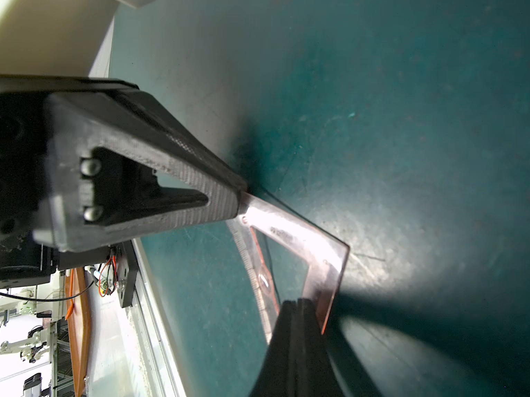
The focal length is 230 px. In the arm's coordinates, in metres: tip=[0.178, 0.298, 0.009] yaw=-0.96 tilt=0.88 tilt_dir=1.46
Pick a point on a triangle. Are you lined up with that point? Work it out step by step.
Triangle: at (309, 240)
Going straight down, the gripper lands at: (307, 315)
Error right in the image ≈ 0.003 m
Error up in the image ≈ 0.030 m
Image right, in the arm's axes = (cos(yaw), sin(yaw)) = (cos(-0.96), sin(-0.96)) = (0.574, -0.819)
Image up, in the arm's axes = (-sin(yaw), cos(yaw)) = (0.819, 0.574)
Move = error right * image right + error up * image up = 0.003 * (0.574, -0.819) + 0.030 * (0.819, 0.574) = (0.026, 0.015) m
New position = tip + move = (0.178, 0.298) + (0.026, 0.015) = (0.204, 0.313) m
Length of the move = sqrt(0.026^2 + 0.015^2) = 0.030 m
Lined up (within 0.02 m)? 0.030 >= 0.02, so no
